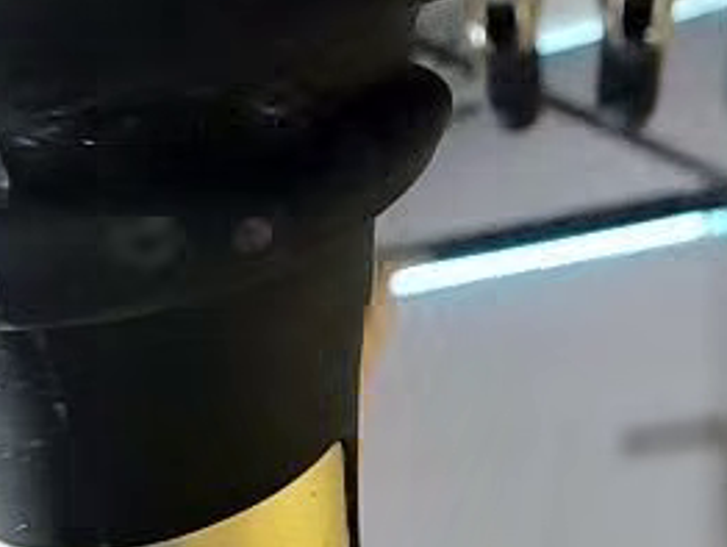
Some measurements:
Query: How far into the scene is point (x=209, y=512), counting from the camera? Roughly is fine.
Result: 3 in
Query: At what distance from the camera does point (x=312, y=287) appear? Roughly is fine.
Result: 3 in
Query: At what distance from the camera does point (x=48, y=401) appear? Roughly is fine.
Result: 3 in
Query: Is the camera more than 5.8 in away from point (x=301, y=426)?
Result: no
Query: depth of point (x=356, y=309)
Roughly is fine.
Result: 3 in
